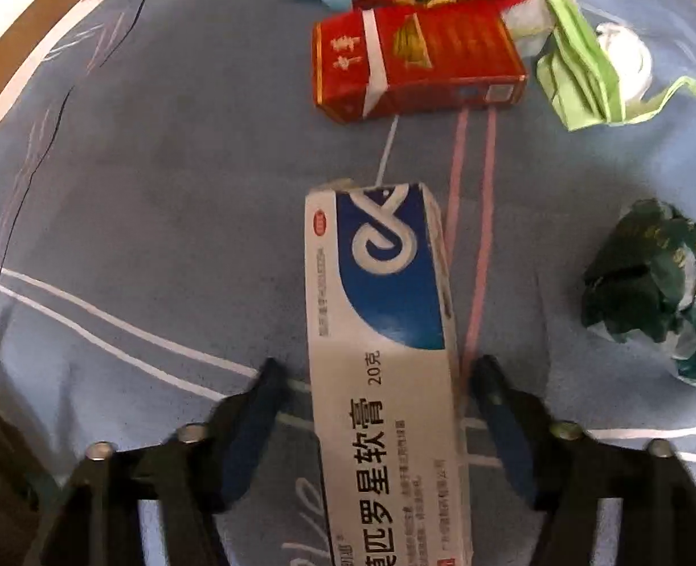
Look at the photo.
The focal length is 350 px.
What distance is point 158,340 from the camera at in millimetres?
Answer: 133
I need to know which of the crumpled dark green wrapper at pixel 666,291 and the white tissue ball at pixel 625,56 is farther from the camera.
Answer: white tissue ball
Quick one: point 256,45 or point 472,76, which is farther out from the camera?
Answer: point 256,45
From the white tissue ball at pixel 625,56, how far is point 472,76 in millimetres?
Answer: 106
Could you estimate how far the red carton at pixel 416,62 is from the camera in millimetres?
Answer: 122
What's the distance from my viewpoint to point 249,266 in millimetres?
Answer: 135
